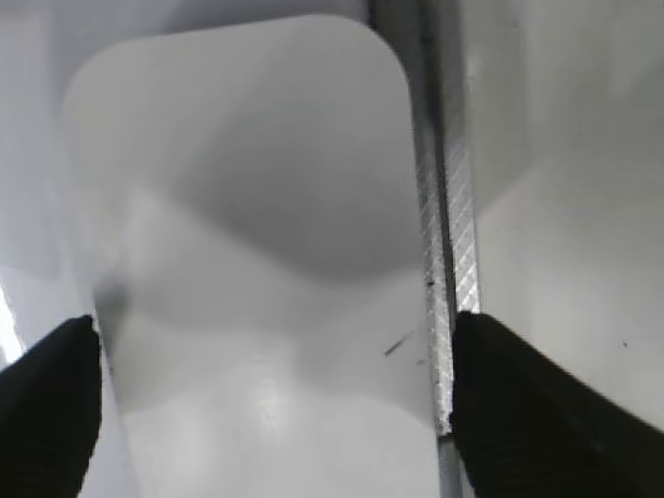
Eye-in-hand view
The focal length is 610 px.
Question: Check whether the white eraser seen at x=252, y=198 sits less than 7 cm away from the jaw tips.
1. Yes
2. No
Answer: 1

